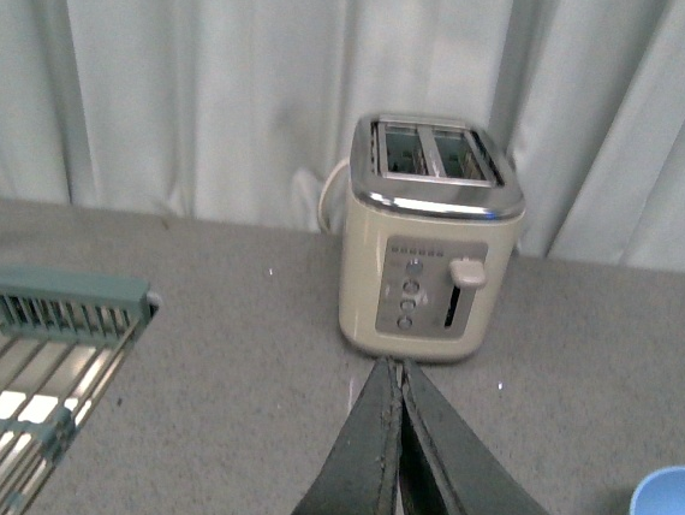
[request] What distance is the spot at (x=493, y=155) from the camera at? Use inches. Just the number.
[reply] 18.1
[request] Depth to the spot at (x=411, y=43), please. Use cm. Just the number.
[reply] 54.1
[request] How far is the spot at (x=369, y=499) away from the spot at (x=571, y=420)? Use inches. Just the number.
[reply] 17.5
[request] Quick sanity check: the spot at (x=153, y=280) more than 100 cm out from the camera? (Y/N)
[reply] N.
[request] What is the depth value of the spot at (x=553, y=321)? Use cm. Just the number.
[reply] 55.4
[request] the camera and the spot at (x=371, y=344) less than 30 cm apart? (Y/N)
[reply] N.
